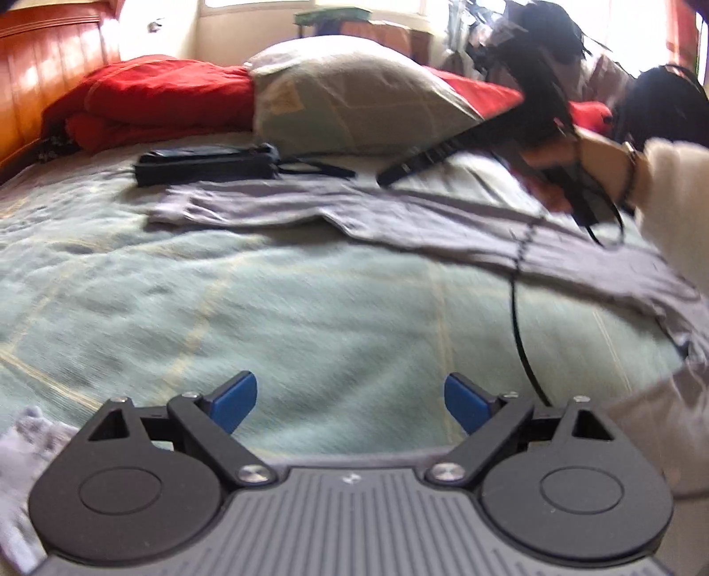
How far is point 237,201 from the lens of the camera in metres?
0.339

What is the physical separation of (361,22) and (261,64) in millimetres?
1007

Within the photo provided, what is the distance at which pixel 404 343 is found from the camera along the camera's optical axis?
0.679 ft

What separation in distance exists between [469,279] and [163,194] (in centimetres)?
36.0

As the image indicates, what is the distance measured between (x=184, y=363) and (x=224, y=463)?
13.3 cm

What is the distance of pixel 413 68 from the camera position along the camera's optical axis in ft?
1.746

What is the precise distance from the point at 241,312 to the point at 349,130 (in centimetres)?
40.3

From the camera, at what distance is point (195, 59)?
1699 mm

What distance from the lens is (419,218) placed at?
351 mm

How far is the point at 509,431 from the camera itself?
7.3 centimetres

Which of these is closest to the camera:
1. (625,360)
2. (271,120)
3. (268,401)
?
(268,401)

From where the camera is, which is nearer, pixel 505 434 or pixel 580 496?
pixel 580 496

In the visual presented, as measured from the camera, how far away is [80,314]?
0.188m

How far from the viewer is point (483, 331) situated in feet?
0.723

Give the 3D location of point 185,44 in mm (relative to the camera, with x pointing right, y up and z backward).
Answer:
(-1097, 1685, -1497)

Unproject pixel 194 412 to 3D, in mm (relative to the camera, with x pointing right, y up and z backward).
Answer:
(-44, -32, -82)

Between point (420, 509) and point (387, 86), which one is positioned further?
point (387, 86)

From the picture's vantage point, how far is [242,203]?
336mm

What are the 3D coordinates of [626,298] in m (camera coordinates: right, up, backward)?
(0.281, 0.001, -0.251)

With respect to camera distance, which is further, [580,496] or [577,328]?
[577,328]

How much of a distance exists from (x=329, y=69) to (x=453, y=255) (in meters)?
0.457

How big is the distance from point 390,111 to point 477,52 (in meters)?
1.456

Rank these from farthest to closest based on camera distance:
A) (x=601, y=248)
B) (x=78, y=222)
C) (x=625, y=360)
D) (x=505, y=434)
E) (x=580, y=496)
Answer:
(x=601, y=248) > (x=78, y=222) > (x=625, y=360) > (x=505, y=434) > (x=580, y=496)
